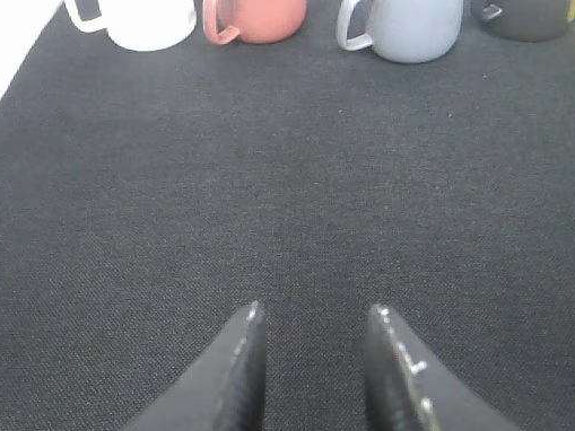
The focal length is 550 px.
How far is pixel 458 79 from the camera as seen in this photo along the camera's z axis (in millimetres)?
483

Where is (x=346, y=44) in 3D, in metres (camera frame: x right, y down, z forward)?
(0.054, -0.158, 0.507)

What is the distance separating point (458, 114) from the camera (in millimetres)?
449

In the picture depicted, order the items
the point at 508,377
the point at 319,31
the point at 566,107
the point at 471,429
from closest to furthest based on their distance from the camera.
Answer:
the point at 471,429
the point at 508,377
the point at 566,107
the point at 319,31

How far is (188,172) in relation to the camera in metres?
0.419

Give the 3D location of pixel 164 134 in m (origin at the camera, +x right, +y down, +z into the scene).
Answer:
(-0.100, -0.066, 0.452)

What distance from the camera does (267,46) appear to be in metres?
0.540

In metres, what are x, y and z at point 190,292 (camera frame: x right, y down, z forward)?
(-0.059, 0.047, 0.343)

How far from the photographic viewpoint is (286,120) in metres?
0.457

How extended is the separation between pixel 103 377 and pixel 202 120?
230 millimetres

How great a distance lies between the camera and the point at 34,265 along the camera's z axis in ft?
1.199

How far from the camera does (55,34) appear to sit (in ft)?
1.895

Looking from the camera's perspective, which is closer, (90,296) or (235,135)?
(90,296)

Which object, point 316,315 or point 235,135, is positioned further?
point 235,135

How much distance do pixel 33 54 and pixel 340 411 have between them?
46.2 cm

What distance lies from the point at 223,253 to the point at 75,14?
12.23 inches

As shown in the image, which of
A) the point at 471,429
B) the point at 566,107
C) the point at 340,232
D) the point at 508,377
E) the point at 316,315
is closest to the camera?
the point at 471,429

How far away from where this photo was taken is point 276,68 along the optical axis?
20.22 inches

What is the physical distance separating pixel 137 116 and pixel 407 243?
0.254 m

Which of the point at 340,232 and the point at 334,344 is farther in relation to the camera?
the point at 340,232

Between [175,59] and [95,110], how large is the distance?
97 millimetres

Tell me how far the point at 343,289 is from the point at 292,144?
0.144 m

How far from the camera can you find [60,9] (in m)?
0.615
